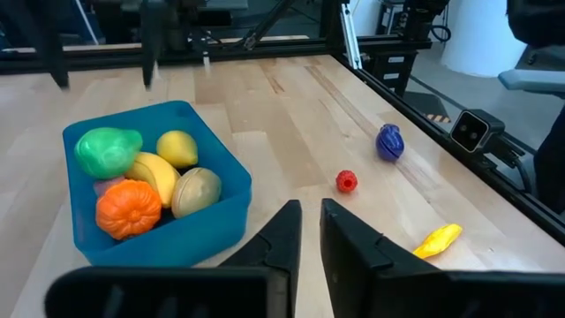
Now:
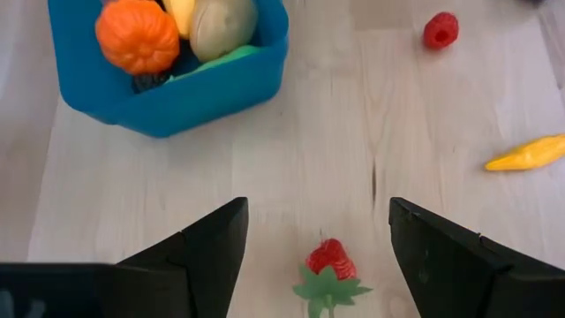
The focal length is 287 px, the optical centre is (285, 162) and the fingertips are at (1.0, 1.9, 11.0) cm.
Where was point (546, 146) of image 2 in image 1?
[438, 235]
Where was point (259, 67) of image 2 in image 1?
[228, 212]
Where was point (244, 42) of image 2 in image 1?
[215, 201]
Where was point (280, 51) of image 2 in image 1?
[245, 199]
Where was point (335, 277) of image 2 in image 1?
out of view
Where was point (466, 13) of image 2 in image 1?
[357, 171]
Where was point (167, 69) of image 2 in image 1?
[149, 229]
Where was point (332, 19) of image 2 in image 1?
[273, 185]
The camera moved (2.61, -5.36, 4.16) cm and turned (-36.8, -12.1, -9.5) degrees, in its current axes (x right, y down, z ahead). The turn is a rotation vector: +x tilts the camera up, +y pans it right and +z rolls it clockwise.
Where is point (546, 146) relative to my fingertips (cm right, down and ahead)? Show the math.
Match in image 1: (438, 235)
Lens distortion: small
Corrected for the turn = (438, 235) rotated by (36.8, 12.1, 9.5) degrees = (532, 76)
Shift in y = 76 - 146 = -70 px
Pixels from centre = 76 - 162 = -86 px
Depth = (focal length * move down - pixels from centre * move ahead) / shift = (287 * (-5.36) - (-86) * 4.16) / (-70) = (-1538.32 - (-357.76)) / (-70) = -1180.56 / (-70) = 16.9 cm
Right of the camera ≈ 15.6 cm
Down from the camera ≈ -1.0 cm
Offset = (right, down, depth) - fingertips = (15.6, -1.0, 16.9) - (1.0, 1.9, 11.0) = (14.6, -2.9, 5.9) cm
If I closed now, would that point be between the fingertips? no
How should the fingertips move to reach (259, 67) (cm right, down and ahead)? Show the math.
Match in image 1: (228, 212)
Lens distortion: small
Corrected for the turn = (228, 212) rotated by (36.8, 12.1, 9.5) degrees = (297, 11)
Shift in y = 11 - 67 = -56 px
Pixels from centre = 11 - 162 = -151 px
Depth = (focal length * move down - pixels from centre * move ahead) / shift = (287 * (-5.36) - (-151) * 4.16) / (-56) = (-1538.32 - (-628.16)) / (-56) = -910.16 / (-56) = 16.3 cm
Right of the camera = (x - centre x) * depth / focal length = (259 - 285) * 16.3 / 287 = -1.5 cm
Down from the camera = (y - centre y) * depth / focal length = (67 - 162) * 16.3 / 287 = -5.4 cm
Offset = (right, down, depth) - fingertips = (-1.5, -5.4, 16.3) - (1.0, 1.9, 11.0) = (-2.5, -7.3, 5.3) cm
If I closed now, would that point be between the fingertips? no
